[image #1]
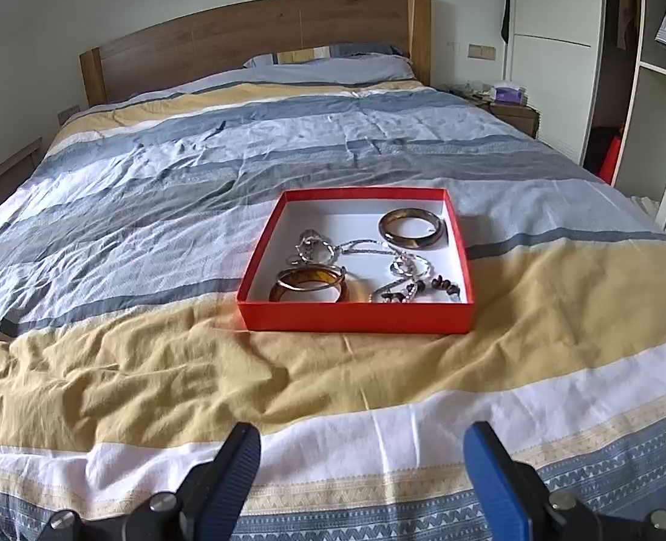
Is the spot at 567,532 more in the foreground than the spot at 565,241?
yep

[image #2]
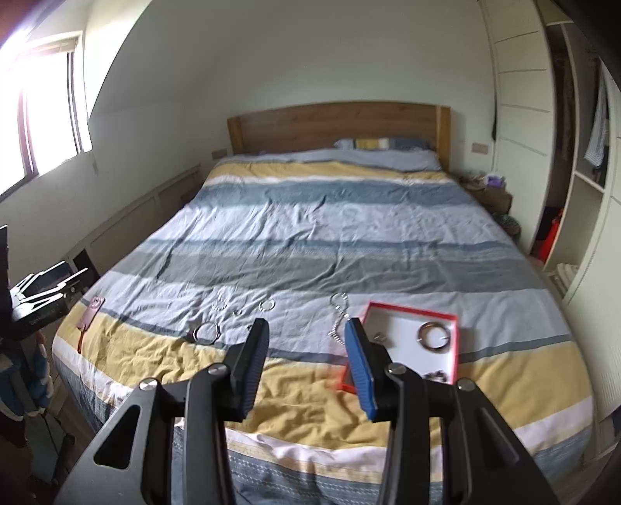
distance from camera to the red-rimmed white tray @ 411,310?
Its depth is about 18.6 in.

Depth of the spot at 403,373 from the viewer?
The camera is 2.6 in from the spot at 403,373.

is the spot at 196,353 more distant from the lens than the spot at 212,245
nope

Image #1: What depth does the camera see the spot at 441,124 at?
Estimated at 34.4 in.

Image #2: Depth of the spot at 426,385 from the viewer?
Its depth is about 2.4 in.

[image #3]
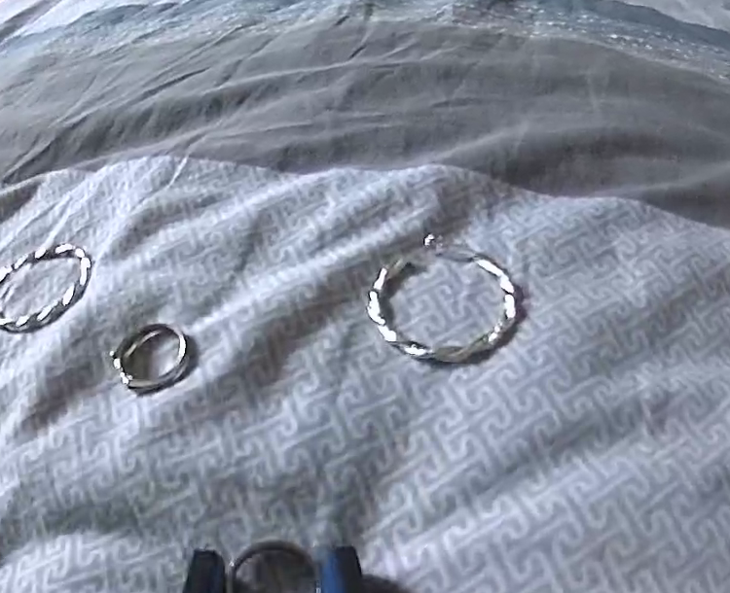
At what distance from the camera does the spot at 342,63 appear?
10.7 in from the camera.

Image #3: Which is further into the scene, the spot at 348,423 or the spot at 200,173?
Probably the spot at 200,173.

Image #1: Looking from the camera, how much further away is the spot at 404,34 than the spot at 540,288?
My estimate is 51.8 in.

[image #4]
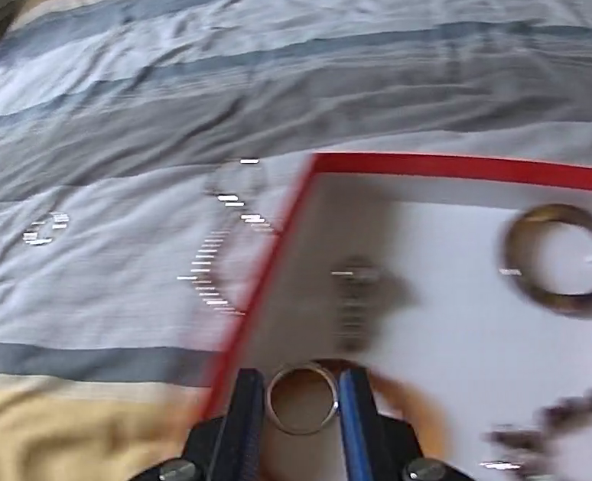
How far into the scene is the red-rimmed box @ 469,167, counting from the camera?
The red-rimmed box @ 469,167 sits about 10.4 in away.

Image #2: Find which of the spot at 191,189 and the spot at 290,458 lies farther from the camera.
The spot at 191,189, I'd say.

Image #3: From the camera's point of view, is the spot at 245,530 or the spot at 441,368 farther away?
The spot at 441,368 is further.

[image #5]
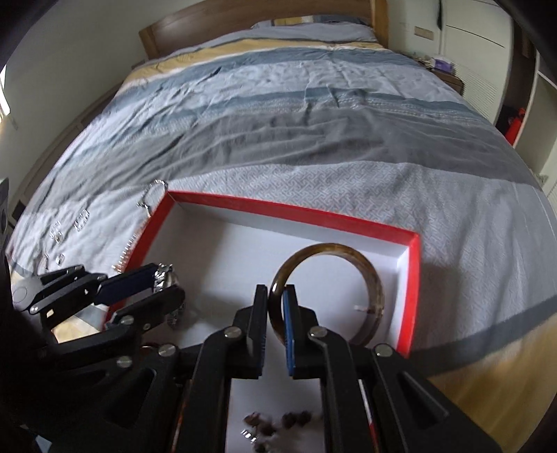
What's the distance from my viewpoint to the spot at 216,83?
The camera is 19.5 in from the spot at 216,83.

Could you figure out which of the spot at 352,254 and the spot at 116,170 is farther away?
Probably the spot at 116,170.

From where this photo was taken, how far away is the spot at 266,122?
It's about 11.4 in away.

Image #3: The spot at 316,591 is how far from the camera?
About 4.0 in from the camera.

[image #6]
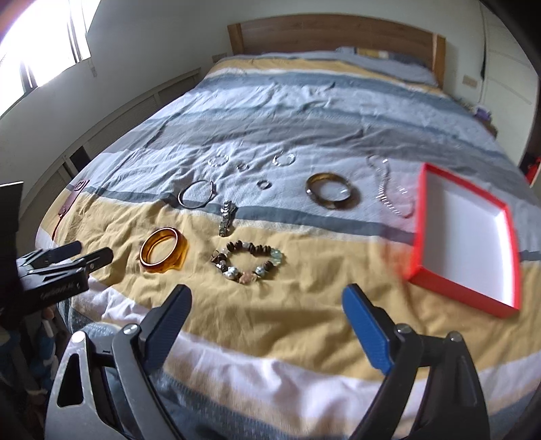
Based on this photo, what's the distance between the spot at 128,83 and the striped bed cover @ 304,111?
Looks like 56.9 in.

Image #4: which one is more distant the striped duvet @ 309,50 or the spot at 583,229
The striped duvet @ 309,50, by depth.

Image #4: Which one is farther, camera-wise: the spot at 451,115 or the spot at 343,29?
I think the spot at 343,29.

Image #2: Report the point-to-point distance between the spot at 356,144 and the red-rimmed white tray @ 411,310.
Around 60.0 in, point to point.

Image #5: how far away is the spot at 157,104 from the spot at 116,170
About 13.3 in, straight-line.

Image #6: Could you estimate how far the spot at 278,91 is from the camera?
I'd say 27.4 in.

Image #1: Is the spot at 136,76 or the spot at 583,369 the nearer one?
The spot at 583,369 is the nearer one.

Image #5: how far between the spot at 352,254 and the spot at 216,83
It comes to 24.6 in.

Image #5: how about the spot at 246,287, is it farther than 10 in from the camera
nope

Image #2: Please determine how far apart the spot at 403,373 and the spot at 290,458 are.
Looks like 13.8 in.

